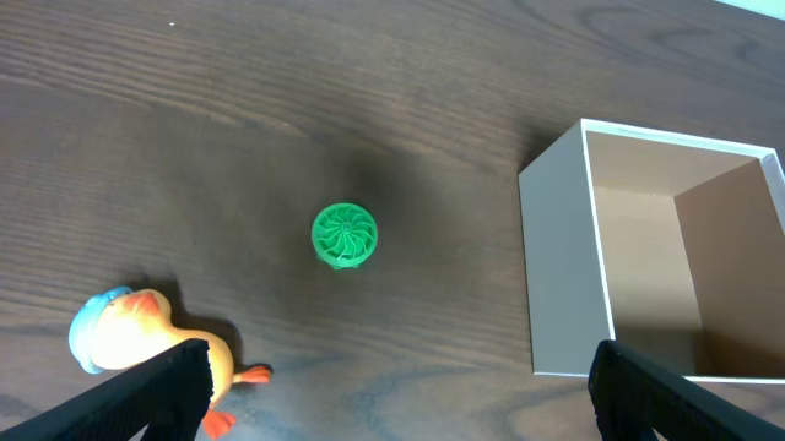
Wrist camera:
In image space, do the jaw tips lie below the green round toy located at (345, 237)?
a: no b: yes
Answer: b
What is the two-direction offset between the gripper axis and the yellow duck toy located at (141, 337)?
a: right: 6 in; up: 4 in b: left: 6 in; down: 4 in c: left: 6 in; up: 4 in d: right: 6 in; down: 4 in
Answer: b
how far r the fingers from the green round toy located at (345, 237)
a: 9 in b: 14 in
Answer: a
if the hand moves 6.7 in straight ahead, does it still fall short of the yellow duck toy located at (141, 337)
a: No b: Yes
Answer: a
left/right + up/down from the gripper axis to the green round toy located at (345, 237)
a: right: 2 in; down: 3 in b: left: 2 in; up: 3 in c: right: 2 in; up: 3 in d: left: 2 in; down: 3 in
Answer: d
